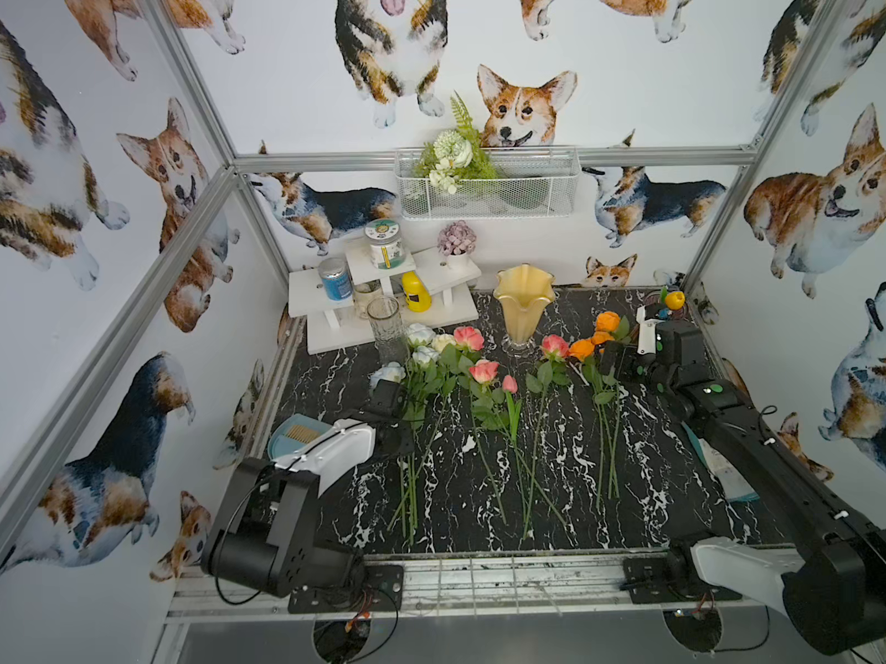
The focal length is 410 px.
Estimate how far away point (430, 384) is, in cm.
99.9
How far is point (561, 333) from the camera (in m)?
1.15
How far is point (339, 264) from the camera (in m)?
0.98
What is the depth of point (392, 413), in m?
0.73
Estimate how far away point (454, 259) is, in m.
1.04
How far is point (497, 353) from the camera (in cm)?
110.4
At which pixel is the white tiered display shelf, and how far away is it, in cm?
(425, 289), 105.5 cm
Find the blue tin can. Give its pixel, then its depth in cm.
(336, 275), 94.7 cm
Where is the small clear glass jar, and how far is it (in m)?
(365, 292), 1.115 m
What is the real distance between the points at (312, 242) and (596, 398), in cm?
85.4
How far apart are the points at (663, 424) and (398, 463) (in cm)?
61.3
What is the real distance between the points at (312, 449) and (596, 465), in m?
0.62
